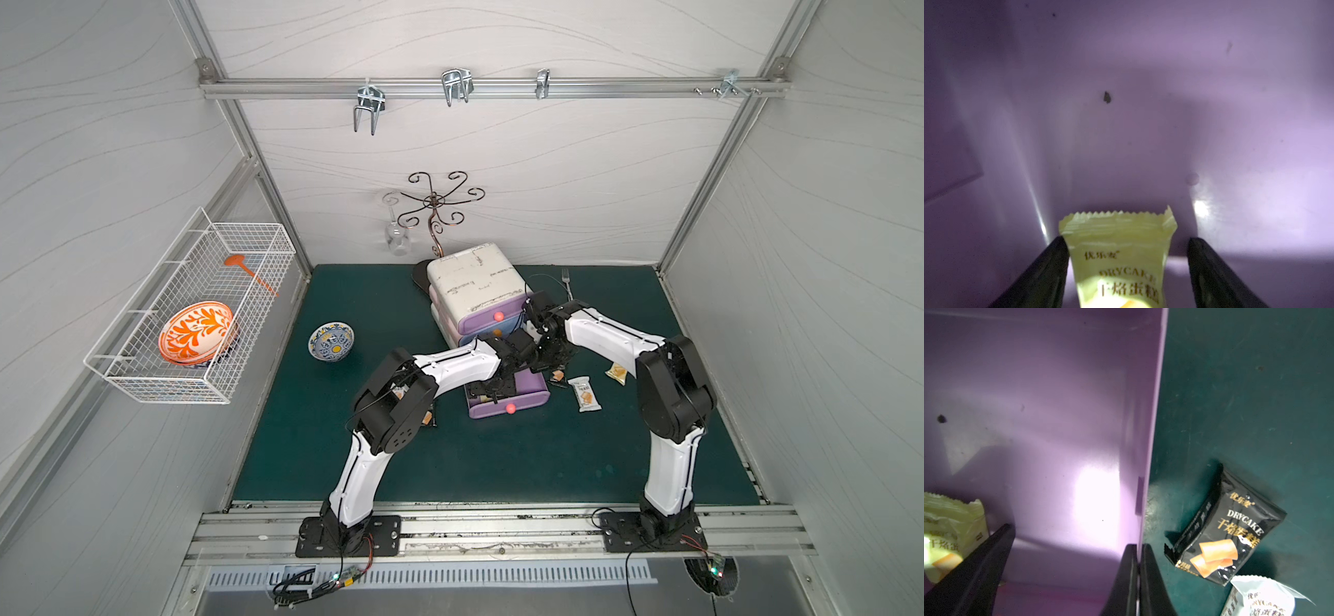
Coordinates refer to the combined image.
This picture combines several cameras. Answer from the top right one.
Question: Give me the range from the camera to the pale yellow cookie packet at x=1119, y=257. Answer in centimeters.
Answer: 8.5 centimeters

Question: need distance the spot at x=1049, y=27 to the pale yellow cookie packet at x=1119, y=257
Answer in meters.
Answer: 0.099 meters

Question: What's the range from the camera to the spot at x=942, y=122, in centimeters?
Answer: 7.3 centimeters

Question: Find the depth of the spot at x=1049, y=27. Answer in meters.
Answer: 0.073 meters

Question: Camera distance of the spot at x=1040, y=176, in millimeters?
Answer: 93 millimeters

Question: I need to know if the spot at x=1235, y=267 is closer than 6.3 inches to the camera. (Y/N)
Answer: Y

